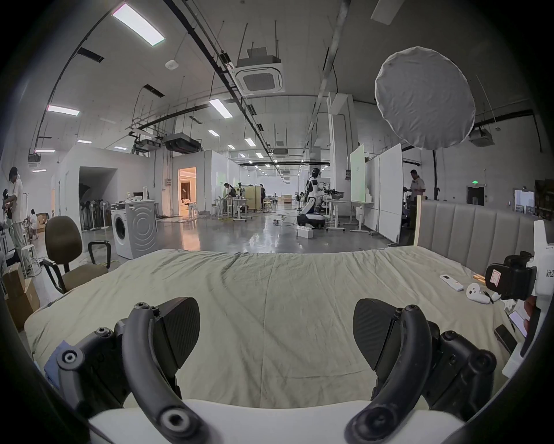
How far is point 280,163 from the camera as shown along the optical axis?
23.417 ft

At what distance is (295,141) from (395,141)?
4.877 meters

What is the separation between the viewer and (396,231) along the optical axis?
2391 millimetres

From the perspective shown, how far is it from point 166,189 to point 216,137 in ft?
11.312

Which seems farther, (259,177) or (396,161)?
(259,177)

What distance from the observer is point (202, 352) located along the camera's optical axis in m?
0.279

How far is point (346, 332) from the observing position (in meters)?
0.348

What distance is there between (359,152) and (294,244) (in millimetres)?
2914

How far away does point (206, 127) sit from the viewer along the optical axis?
639.8 cm

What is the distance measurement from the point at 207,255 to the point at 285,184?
6654 millimetres

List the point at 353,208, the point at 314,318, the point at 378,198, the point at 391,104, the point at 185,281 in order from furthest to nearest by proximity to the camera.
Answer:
the point at 353,208 → the point at 378,198 → the point at 391,104 → the point at 185,281 → the point at 314,318

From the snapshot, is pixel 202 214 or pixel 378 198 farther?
pixel 202 214

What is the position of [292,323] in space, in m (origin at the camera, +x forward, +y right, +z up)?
(0.406, 0.043, -0.283)

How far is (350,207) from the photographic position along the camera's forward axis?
16.465 ft

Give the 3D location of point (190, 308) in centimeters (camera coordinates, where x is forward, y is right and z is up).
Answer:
(9.1, -5.8, -5.7)

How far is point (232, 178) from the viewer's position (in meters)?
7.461

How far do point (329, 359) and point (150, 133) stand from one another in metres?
8.425

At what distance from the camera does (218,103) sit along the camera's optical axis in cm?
346.3

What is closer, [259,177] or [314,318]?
[314,318]

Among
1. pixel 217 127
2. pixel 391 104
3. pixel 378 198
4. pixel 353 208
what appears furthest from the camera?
pixel 217 127

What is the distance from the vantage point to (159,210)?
6042 millimetres

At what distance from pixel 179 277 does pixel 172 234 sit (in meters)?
3.804

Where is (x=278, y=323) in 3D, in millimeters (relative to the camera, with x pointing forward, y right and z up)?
(408, 3, -282)
